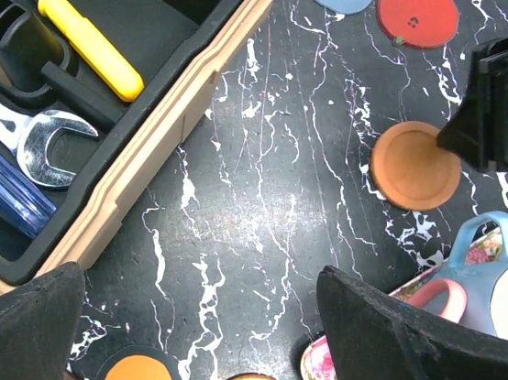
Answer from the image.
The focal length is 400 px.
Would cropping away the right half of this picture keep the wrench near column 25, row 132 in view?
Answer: Yes
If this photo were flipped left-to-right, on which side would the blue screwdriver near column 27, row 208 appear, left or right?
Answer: Right
